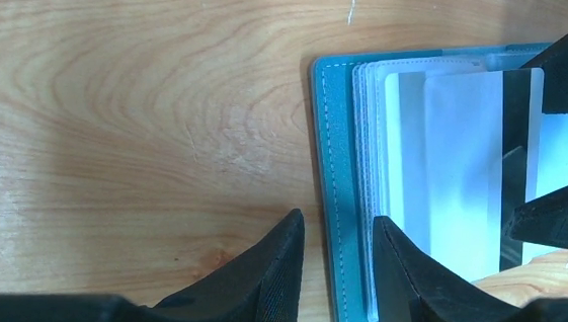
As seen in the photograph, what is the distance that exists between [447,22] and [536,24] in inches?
2.30

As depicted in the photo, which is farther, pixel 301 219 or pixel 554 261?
pixel 554 261

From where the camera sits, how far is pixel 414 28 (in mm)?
166

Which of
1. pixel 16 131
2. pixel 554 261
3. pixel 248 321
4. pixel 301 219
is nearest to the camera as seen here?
pixel 248 321

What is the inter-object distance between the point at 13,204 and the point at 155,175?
0.114ft

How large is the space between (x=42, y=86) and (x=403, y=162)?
0.11m

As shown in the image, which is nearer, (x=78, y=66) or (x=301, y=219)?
(x=78, y=66)

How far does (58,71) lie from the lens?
0.12m

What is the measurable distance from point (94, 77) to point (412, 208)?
110 mm

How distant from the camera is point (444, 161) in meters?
0.16

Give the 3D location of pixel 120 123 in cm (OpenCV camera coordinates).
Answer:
(-4.5, -1.1, 12.8)

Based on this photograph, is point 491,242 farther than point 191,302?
Yes

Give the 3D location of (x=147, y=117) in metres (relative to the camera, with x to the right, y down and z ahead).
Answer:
(-0.038, -0.012, 0.131)

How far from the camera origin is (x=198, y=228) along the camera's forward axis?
14.0cm

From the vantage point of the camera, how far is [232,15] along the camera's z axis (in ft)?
0.45

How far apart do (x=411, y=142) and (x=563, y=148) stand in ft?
0.29

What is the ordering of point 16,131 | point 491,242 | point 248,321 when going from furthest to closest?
point 491,242, point 16,131, point 248,321

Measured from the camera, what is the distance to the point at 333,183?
15.4 cm

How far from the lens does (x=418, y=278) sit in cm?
8.6

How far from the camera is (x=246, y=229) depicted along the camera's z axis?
0.480 feet

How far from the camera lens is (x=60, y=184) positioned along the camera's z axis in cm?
12.4

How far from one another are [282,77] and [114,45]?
5.0 cm

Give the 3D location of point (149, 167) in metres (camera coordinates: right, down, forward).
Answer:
(-0.038, 0.002, 0.132)
